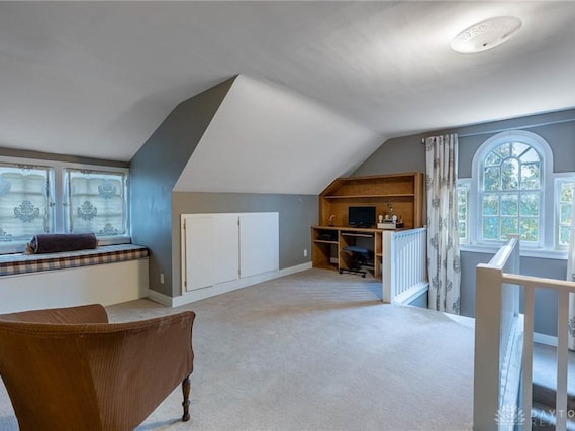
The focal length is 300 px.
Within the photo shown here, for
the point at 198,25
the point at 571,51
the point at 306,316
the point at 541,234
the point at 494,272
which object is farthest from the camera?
the point at 541,234

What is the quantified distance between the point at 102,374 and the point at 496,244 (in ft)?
15.2

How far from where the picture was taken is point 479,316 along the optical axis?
4.90ft

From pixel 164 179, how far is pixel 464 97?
3420mm

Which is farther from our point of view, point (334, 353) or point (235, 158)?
point (235, 158)

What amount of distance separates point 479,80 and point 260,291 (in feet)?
11.1

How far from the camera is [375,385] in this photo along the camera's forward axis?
1.99 meters

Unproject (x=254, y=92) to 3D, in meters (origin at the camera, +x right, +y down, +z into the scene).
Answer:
(-0.32, -1.17, 2.83)

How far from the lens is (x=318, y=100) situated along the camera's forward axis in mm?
3178

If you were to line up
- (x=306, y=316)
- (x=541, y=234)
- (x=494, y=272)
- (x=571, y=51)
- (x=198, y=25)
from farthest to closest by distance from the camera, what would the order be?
(x=541, y=234) → (x=306, y=316) → (x=571, y=51) → (x=198, y=25) → (x=494, y=272)

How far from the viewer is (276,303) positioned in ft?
11.8

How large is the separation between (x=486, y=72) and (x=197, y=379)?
3286 mm

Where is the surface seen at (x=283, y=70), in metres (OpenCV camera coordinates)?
(-0.03, -1.19, 2.44)

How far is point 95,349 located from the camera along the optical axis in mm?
1123

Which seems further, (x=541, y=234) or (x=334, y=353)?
(x=541, y=234)

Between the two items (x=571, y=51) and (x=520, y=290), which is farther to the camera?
(x=520, y=290)

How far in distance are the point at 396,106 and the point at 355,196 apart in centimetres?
210

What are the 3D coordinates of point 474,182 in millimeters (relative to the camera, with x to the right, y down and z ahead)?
(2631, -471, 4236)

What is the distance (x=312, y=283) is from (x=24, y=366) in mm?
3645

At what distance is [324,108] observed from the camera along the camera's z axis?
3.43m

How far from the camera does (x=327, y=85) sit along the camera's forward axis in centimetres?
276

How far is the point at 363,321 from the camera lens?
3043 millimetres

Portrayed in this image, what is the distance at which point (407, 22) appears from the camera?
1797 millimetres
